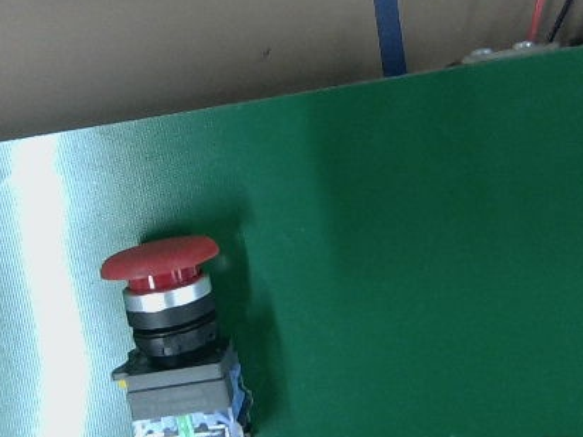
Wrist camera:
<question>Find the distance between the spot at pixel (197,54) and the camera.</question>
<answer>295 mm.</answer>
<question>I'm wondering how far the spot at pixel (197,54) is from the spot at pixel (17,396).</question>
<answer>161 mm.</answer>
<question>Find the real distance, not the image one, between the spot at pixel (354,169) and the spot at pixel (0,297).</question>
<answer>137 mm.</answer>
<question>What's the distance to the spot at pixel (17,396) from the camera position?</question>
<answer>242 mm.</answer>
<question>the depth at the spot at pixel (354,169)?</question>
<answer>226 mm.</answer>
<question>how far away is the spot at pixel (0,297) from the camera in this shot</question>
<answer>239 mm.</answer>
